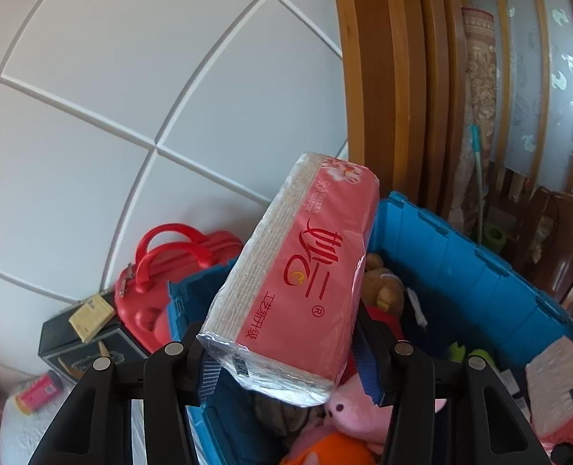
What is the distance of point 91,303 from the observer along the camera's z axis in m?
0.448

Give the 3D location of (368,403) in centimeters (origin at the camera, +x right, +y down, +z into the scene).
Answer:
(7.6, 16.1, 19.4)

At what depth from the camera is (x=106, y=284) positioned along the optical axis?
1.660ft

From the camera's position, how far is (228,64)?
43.6 centimetres

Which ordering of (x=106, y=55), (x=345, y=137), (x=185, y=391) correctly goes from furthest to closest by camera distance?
1. (x=345, y=137)
2. (x=106, y=55)
3. (x=185, y=391)

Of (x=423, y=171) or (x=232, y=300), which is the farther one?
(x=423, y=171)

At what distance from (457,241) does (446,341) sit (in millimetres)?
159

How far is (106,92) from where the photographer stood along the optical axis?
34.0 centimetres

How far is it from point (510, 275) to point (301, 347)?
1.126ft

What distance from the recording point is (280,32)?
0.445 metres

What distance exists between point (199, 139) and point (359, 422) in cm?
53.6

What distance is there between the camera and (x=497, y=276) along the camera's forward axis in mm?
265

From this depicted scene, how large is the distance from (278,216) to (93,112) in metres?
0.483

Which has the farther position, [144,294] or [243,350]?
[144,294]

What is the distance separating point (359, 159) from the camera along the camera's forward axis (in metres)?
0.602

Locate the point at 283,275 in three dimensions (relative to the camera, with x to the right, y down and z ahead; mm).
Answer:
(-1, 15, 86)

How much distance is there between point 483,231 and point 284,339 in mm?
1371

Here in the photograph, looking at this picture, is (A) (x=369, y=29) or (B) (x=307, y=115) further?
(B) (x=307, y=115)

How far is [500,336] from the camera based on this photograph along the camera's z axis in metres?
0.262

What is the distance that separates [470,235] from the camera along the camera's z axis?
1081 mm

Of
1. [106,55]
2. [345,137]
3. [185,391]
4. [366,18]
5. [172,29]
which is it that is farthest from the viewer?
[345,137]

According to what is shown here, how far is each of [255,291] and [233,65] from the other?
52.0cm

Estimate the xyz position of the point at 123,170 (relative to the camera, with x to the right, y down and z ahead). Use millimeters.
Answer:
(-326, -123, 430)
